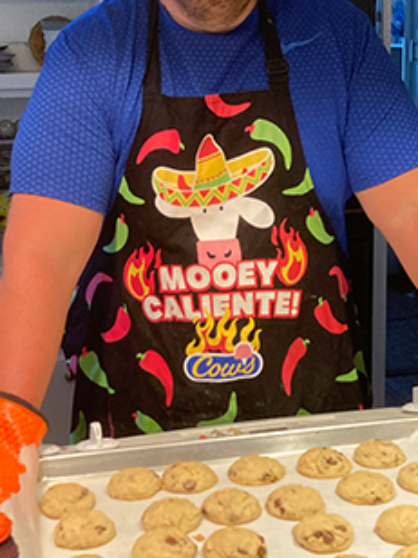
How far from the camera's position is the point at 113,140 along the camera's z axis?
4.92 ft

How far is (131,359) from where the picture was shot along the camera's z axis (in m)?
1.54

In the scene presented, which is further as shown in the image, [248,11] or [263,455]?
[248,11]

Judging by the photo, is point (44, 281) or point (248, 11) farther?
point (248, 11)

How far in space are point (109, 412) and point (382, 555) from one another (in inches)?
25.4

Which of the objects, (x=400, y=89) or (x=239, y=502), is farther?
(x=400, y=89)

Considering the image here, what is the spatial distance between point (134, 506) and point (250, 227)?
0.58m

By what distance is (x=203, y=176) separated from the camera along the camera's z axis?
1542mm

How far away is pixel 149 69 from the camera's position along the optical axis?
4.99 ft

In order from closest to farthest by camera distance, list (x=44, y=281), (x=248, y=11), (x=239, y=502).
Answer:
(x=239, y=502) → (x=44, y=281) → (x=248, y=11)

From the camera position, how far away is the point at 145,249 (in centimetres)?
154

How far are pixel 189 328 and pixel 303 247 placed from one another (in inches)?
9.2

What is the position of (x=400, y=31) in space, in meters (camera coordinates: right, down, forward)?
(1.17, -1.51, 5.58)

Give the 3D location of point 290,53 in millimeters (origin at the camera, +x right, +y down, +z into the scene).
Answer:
(137, -380, 1551)

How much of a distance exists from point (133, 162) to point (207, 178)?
5.0 inches

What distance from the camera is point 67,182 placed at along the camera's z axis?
1.39 meters

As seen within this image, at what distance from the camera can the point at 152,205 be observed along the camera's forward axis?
153 cm

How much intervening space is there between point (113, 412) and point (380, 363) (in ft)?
5.45

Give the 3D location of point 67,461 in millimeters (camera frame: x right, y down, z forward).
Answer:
(-167, 215, 1135)

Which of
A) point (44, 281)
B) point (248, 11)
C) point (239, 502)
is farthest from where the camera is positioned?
point (248, 11)

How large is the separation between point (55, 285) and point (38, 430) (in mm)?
263

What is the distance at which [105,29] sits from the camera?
4.97 feet

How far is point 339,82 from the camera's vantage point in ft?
5.06
